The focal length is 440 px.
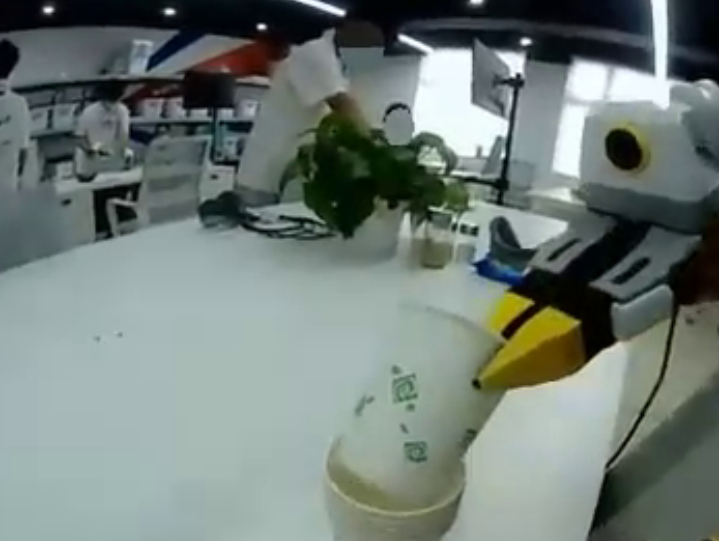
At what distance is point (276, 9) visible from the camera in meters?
5.214

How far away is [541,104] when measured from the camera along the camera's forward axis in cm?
531.9

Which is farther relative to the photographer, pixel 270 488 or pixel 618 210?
pixel 270 488

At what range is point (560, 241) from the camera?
225 millimetres

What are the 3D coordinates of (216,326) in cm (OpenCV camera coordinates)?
(-20.3, 7.1, 59.3)

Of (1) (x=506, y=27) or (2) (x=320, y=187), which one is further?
(1) (x=506, y=27)

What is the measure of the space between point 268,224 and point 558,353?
1.107m

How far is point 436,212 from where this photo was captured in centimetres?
90.6

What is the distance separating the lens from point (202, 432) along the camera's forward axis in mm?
375

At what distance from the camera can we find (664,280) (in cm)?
16.6

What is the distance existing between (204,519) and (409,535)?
7.07 inches

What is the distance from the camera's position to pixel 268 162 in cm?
148.8

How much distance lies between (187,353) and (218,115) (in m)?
4.799

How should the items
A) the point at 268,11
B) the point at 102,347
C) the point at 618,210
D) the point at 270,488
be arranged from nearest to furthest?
the point at 618,210 → the point at 270,488 → the point at 102,347 → the point at 268,11

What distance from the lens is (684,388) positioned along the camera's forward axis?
1977mm

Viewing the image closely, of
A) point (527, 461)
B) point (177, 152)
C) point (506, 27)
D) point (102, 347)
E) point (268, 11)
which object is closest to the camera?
point (527, 461)

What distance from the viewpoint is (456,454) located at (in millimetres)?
186

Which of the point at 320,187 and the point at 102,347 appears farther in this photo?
the point at 320,187

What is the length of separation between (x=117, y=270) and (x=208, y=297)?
0.296 metres

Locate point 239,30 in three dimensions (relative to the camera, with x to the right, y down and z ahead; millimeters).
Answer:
(-1867, -3490, 5511)

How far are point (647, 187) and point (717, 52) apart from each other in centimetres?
516.4

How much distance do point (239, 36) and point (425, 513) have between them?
679.8cm

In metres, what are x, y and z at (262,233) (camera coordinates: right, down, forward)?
(-0.254, -0.101, 1.121)
